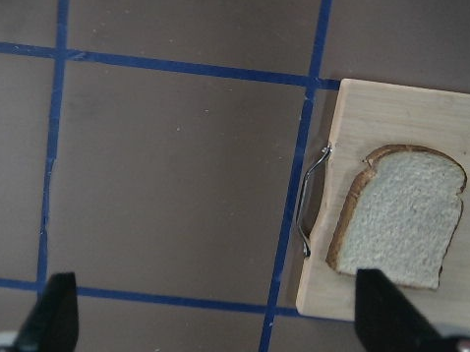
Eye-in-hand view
(1) Along the tool's pointing axis, how far past the tip is the bread seen at 400,213?
Solution: about 0.256 m
(2) Side offset from my fingertips to the bread seen at 400,213?
Solution: 0.189 m right
